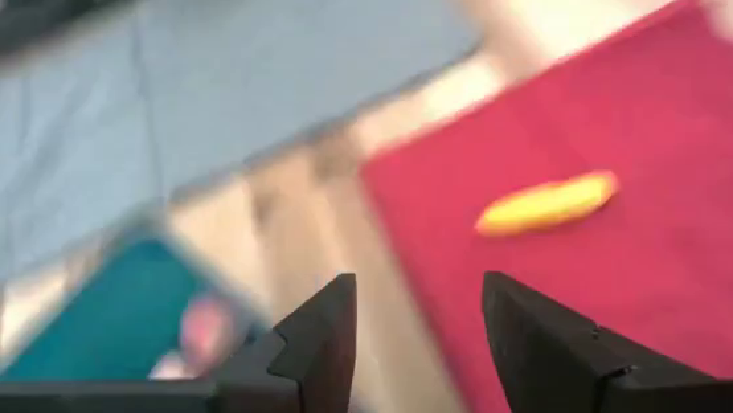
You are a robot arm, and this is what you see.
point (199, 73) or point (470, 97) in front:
point (470, 97)
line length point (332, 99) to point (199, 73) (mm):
113
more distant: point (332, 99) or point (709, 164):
point (332, 99)
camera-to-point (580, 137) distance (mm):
225
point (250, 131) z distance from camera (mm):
286
